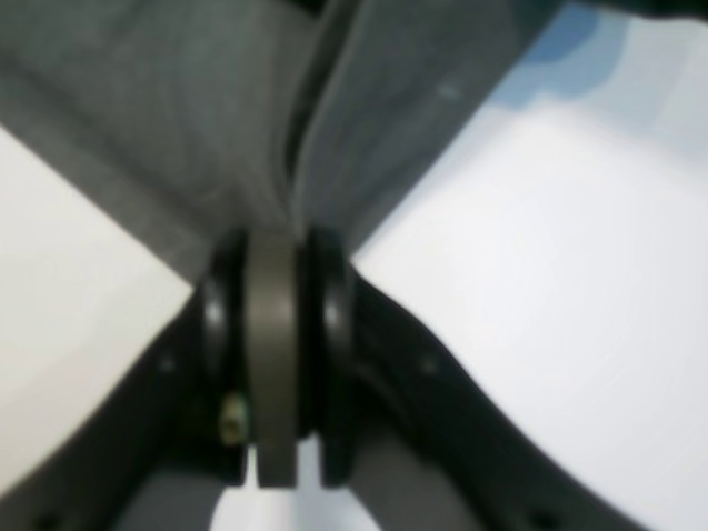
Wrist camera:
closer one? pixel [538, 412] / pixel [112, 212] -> pixel [112, 212]
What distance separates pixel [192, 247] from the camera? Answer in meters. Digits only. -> 0.112
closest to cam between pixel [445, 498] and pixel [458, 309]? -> pixel [445, 498]
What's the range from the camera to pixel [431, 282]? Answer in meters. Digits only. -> 0.131
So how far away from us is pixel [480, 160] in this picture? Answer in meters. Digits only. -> 0.126
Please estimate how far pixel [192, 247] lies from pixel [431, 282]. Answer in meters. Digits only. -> 0.051
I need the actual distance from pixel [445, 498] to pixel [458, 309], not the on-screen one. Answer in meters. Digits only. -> 0.073
